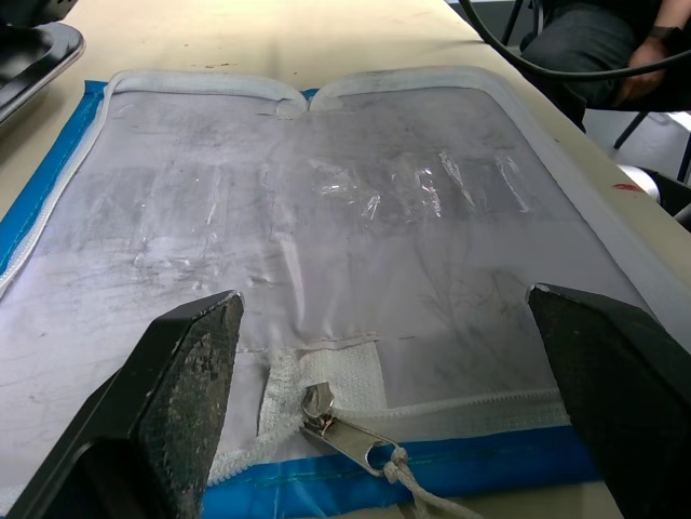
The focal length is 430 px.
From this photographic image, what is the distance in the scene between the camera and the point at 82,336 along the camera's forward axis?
9.9 centimetres

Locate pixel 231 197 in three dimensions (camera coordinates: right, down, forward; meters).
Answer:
(-0.035, -0.019, 0.134)

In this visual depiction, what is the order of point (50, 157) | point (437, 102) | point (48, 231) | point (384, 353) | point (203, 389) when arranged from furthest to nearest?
point (437, 102) → point (50, 157) → point (48, 231) → point (384, 353) → point (203, 389)

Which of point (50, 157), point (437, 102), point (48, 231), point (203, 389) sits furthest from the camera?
point (437, 102)

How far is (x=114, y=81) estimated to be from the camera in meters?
0.180

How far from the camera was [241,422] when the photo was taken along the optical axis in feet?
0.284

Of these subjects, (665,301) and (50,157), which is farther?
(50,157)

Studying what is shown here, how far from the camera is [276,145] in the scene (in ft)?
0.509

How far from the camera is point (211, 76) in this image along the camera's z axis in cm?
18.7

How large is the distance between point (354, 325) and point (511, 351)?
36 mm

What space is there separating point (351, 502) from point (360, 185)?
0.088m

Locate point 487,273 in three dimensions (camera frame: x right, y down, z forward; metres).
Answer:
(0.037, 0.003, 0.114)

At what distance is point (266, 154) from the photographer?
0.151 meters

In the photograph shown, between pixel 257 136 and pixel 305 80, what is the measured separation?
0.073 metres

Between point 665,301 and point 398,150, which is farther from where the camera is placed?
point 398,150

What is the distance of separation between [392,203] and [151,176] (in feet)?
0.254

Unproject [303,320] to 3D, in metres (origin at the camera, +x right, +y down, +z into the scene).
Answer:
(-0.010, 0.014, 0.104)

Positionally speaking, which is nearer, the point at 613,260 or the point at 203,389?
the point at 203,389

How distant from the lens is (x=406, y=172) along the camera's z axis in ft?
0.474

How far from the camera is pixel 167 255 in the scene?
11.7 cm

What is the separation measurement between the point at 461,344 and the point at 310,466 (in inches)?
1.66

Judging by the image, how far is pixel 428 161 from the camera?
0.488 ft

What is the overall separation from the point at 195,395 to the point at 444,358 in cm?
5.3
